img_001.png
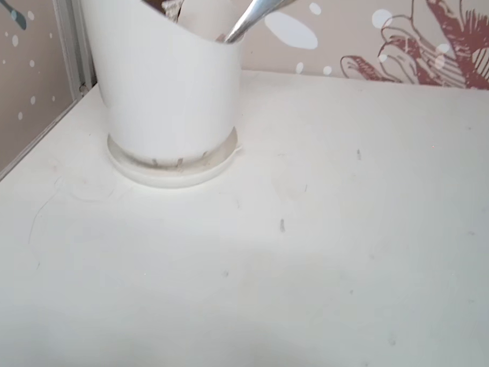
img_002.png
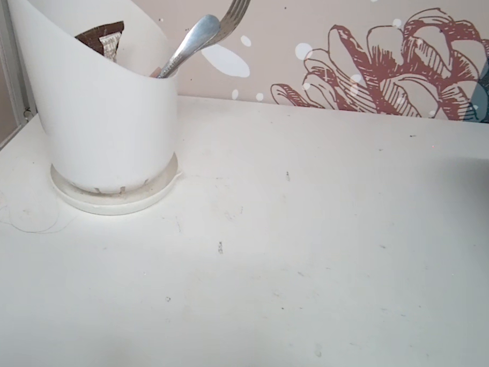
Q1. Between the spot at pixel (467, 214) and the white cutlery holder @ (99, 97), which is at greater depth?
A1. The spot at pixel (467, 214).

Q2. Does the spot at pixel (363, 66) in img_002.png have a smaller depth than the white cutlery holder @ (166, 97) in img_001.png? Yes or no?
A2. No.

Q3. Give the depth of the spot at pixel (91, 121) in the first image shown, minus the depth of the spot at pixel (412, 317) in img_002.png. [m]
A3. 0.095 metres.

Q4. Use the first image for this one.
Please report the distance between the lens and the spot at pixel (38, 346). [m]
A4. 0.180 metres.

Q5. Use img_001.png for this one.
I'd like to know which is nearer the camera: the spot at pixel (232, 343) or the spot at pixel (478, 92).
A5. The spot at pixel (232, 343).

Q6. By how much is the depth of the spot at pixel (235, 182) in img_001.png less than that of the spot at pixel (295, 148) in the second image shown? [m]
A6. 0.101 metres.

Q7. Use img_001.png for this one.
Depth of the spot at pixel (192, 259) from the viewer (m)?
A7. 0.242 metres.

